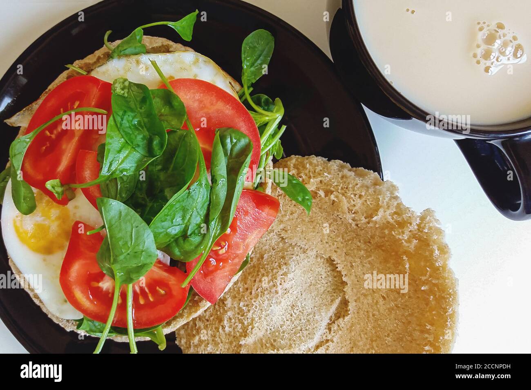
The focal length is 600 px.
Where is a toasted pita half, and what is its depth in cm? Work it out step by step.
Position in the image: (337, 275)
Opposite edges: (175, 332), (445, 245)
Apparent size = sqrt((445 - 175)**2 + (332 - 245)**2) = 284 px
True size ~ 12.1 cm
Depth = focal length * true size / apparent size = 600 * 12.1 / 284 = 25.6 cm
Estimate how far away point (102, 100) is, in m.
0.220
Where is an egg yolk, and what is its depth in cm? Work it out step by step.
Position in the image: (44, 227)
Opposite edges: (31, 249), (57, 204)
Apparent size = sqrt((57 - 31)**2 + (249 - 204)**2) = 52 px
True size ~ 2.0 cm
Depth = focal length * true size / apparent size = 600 * 2.0 / 52 = 23.1 cm
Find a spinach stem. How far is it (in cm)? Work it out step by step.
Position in the image: (109, 318)
Opposite edges: (98, 353), (119, 283)
Apparent size = sqrt((119 - 98)**2 + (353 - 283)**2) = 73 px
True size ~ 2.6 cm
Depth = focal length * true size / apparent size = 600 * 2.6 / 73 = 21.4 cm
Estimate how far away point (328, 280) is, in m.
0.262
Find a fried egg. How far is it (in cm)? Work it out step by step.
Position in the image: (168, 68)
Opposite edges: (92, 70), (229, 77)
Apparent size = sqrt((229 - 92)**2 + (77 - 70)**2) = 137 px
True size ~ 5.3 cm
Depth = focal length * true size / apparent size = 600 * 5.3 / 137 = 23.2 cm
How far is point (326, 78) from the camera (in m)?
0.260
